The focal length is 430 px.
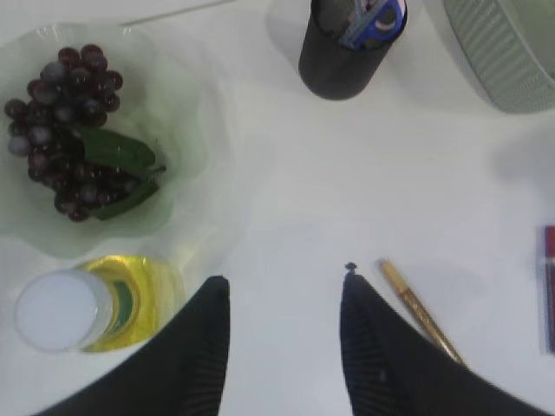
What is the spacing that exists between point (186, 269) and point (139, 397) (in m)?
0.353

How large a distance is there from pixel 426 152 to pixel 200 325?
41.2cm

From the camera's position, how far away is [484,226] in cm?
44.3

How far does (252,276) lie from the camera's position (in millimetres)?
413

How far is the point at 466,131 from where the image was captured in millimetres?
466

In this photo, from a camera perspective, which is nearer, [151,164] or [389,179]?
[151,164]

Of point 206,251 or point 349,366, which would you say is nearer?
point 349,366

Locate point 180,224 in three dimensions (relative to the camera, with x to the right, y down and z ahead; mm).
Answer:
(-95, 30, 419)

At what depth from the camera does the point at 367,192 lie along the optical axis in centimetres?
44.1

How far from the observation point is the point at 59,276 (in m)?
0.206

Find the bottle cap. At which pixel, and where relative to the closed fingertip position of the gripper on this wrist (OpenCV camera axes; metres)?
(56, 309), offset (-0.106, 0.023, 0.082)

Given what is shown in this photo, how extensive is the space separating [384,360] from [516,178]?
44.7 centimetres

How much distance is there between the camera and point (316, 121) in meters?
0.454

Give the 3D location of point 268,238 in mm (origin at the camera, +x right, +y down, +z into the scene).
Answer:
(-9, 45, 422)

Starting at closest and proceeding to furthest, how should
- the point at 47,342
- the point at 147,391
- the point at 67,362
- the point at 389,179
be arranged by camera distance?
the point at 147,391, the point at 47,342, the point at 67,362, the point at 389,179

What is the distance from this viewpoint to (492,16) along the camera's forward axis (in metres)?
0.413

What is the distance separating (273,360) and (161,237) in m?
0.157

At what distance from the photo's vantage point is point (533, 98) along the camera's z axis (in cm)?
41.7
